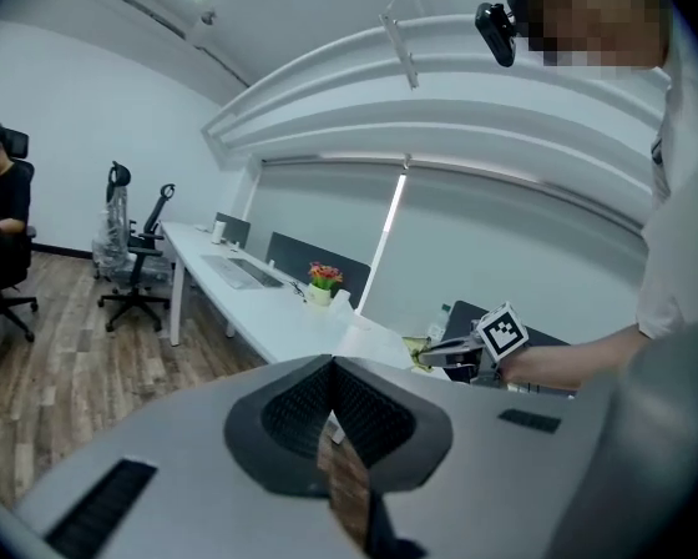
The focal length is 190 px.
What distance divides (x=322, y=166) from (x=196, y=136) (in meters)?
2.059

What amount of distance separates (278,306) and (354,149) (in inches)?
51.55

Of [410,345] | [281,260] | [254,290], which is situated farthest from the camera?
[281,260]

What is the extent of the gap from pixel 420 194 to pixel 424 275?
517mm

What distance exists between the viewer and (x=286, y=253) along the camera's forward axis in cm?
118.9

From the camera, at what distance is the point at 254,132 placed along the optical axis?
64.78 inches

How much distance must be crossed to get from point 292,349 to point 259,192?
6.990 ft

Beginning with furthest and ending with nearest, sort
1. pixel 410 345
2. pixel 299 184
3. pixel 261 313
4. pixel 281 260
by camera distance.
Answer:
pixel 299 184, pixel 281 260, pixel 261 313, pixel 410 345

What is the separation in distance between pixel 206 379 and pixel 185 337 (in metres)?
0.490

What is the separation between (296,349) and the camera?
0.473m

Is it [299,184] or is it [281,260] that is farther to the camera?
[299,184]

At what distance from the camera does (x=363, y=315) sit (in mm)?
1260

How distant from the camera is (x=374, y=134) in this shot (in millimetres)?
1081

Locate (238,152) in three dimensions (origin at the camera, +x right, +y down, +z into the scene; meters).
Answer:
(-1.484, -1.721, 1.989)

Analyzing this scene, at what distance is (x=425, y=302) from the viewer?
1.077 meters

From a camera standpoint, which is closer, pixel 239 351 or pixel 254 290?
pixel 254 290

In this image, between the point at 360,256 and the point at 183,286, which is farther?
the point at 183,286

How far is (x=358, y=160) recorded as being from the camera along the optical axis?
4.307 feet

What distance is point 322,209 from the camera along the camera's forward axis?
1481 millimetres

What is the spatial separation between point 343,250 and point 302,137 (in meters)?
1.111

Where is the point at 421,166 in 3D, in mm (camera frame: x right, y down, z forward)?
(495, -736, 1092)

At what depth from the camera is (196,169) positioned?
1868mm

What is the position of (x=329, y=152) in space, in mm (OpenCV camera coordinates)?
(-154, -1107, 1437)
